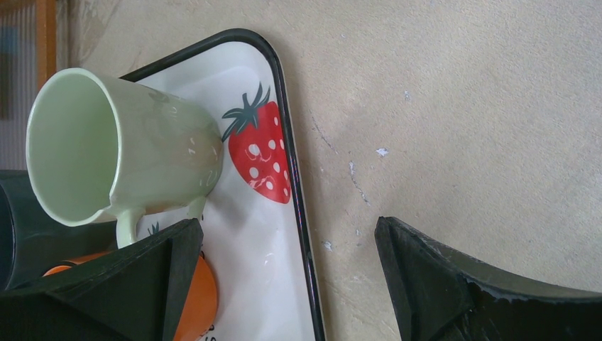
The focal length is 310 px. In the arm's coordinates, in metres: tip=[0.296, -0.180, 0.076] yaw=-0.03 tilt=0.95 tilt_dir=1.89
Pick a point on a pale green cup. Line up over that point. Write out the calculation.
Pale green cup: pixel (124, 152)
Where the gripper would land: (332, 214)
Gap right in the picture ~ -0.075 m
Gap up in the picture ~ 0.036 m
Picture right, in the arm's axes = (cos(yaw), sin(yaw)) = (cos(-0.03), sin(-0.03)) = (1.000, -0.030)
Picture up, in the arm's axes = (-sin(yaw), cos(yaw)) = (0.030, 1.000)
Move = gap right * picture right + gap up * picture up = -0.075 * (1.000, -0.030) + 0.036 * (0.030, 1.000) = (-0.074, 0.038) m
Target = tip + move = (0.296, -0.180) + (-0.074, 0.038) = (0.222, -0.142) m
Distance to move = sqrt((-0.074)**2 + 0.038**2) = 0.083 m
Lined up to begin with (within 0.02 m)? 0.083 >= 0.02, so no
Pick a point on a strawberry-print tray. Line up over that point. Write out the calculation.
Strawberry-print tray: pixel (222, 74)
Where the gripper would land: (332, 214)
Gap right in the picture ~ -0.083 m
Gap up in the picture ~ 0.105 m
Picture right, in the arm's axes = (cos(yaw), sin(yaw)) = (cos(-0.03), sin(-0.03)) = (1.000, -0.030)
Picture up, in the arm's axes = (-sin(yaw), cos(yaw)) = (0.030, 1.000)
Move = gap right * picture right + gap up * picture up = -0.083 * (1.000, -0.030) + 0.105 * (0.030, 1.000) = (-0.080, 0.107) m
Target = tip + move = (0.296, -0.180) + (-0.080, 0.107) = (0.216, -0.073) m
Distance to move = sqrt((-0.080)**2 + 0.107**2) = 0.134 m
Lined up to begin with (within 0.02 m)? 0.134 >= 0.02, so no
